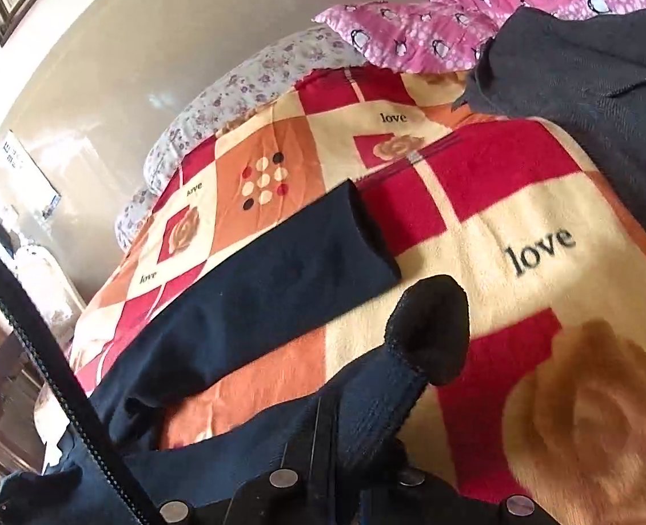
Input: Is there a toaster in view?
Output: No, there is no toaster in view.
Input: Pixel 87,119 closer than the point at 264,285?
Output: no
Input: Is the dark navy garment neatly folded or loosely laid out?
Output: Loosely laid out
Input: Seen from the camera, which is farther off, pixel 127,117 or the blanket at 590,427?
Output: Farther: pixel 127,117
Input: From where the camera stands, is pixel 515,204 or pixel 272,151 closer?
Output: That would be pixel 515,204.
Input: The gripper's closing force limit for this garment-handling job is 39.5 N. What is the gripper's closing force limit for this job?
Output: 39.5 N
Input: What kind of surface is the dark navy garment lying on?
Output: A patterned blanket
